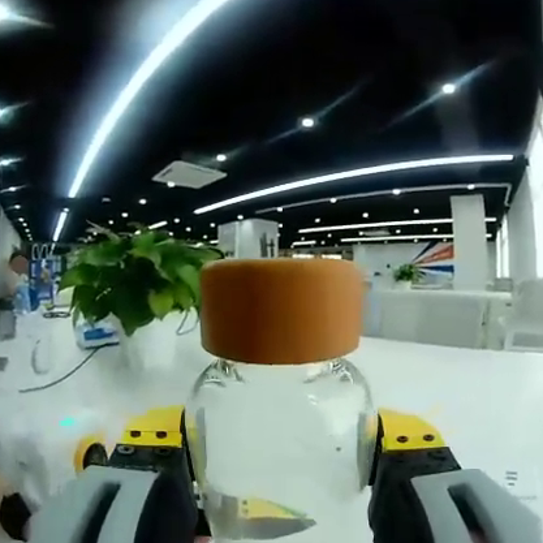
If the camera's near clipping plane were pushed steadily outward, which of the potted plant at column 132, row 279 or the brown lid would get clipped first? the brown lid
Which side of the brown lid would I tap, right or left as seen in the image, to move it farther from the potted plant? left
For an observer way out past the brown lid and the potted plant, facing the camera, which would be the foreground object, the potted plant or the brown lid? the potted plant
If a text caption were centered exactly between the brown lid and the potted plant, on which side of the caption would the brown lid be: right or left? right
